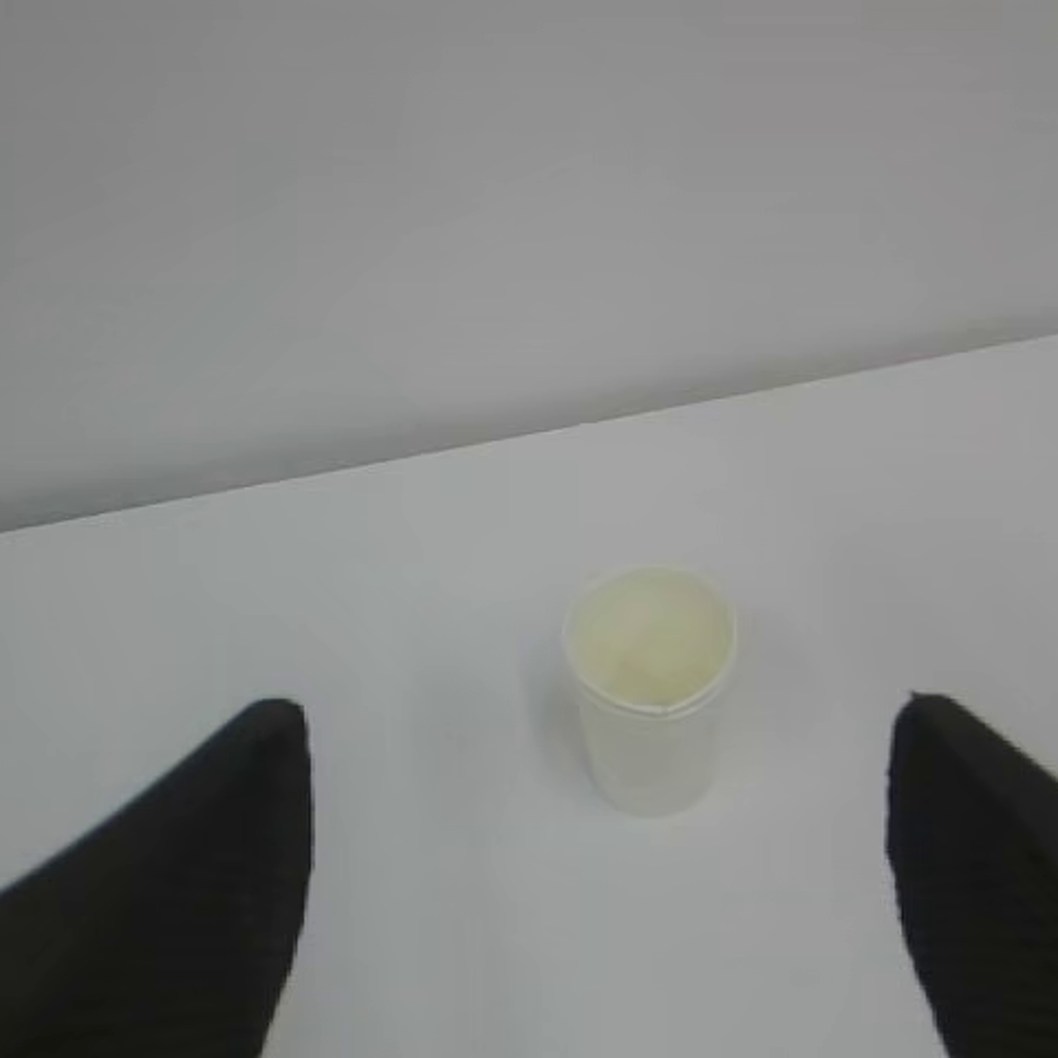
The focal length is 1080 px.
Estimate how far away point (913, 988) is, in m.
0.399
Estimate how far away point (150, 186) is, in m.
0.532
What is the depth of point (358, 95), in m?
0.522
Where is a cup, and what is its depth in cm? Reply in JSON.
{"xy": [651, 633], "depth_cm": 46.3}
